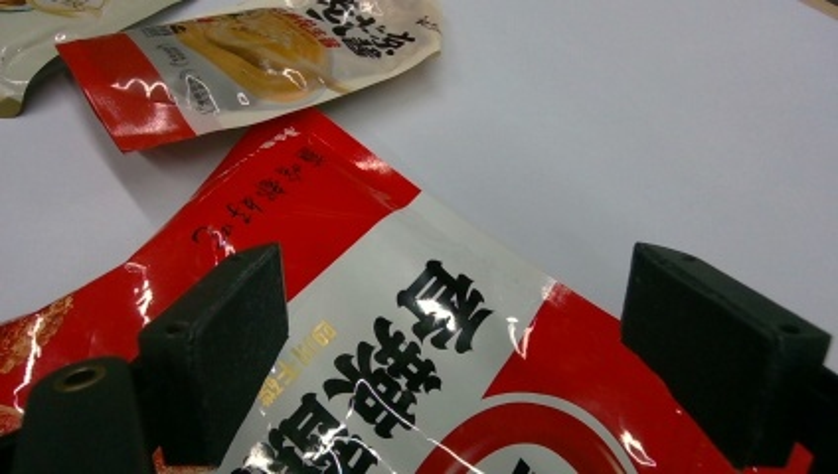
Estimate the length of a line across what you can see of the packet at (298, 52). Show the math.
Physical size ≈ 14.4 cm
Edge pixels: (88, 99), (440, 21)
Size in the image = √((440 − 88)² + (99 − 21)²) = 361 px
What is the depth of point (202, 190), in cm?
12.7
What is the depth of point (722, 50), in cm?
25.1
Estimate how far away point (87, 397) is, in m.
0.053
